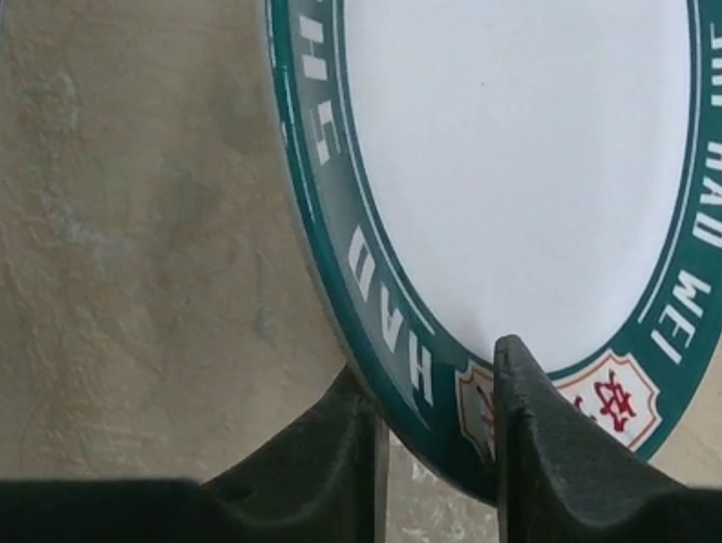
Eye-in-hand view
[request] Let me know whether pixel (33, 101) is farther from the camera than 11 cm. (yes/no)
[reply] yes
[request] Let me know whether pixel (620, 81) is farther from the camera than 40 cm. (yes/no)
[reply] no
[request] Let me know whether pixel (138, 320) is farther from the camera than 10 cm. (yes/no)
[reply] yes
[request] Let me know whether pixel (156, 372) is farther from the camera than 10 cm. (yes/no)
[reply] yes
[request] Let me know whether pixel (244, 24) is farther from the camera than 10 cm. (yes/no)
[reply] yes
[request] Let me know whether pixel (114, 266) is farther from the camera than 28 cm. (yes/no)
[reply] no
